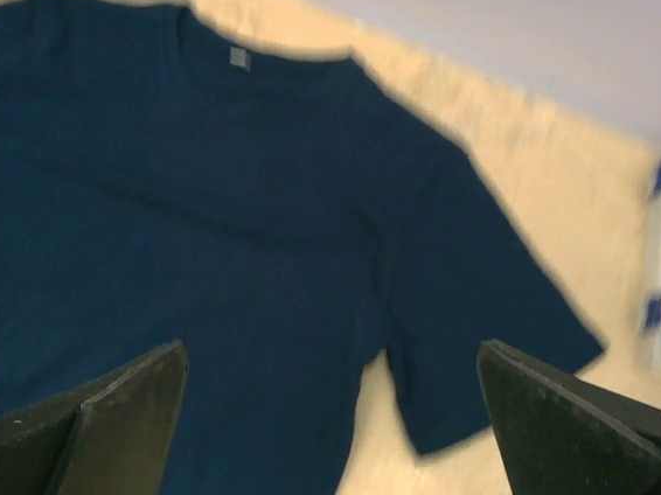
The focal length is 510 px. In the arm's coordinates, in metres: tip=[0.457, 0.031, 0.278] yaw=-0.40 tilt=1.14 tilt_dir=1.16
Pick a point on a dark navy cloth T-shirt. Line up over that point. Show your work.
Dark navy cloth T-shirt: at (164, 185)
Spot straight below the gripper: (324, 402)
Error right in the image ≈ -0.143 m
Error up in the image ≈ 0.182 m
Image right, in the arm's axes = (cos(yaw), sin(yaw)) = (cos(-0.40), sin(-0.40)) = (0.921, -0.389)
Image up, in the arm's axes = (-sin(yaw), cos(yaw)) = (0.389, 0.921)
Move = error right · image right + error up · image up = -0.143 · (0.921, -0.389) + 0.182 · (0.389, 0.921) = (-0.061, 0.223) m
Goal = tip + move = (0.457, 0.031) + (-0.061, 0.223) = (0.396, 0.254) m
Distance to move = √((-0.061)² + 0.223²) = 0.231 m
Lined up before the move (within 0.02 m)? 0.231 ≥ 0.02, so no
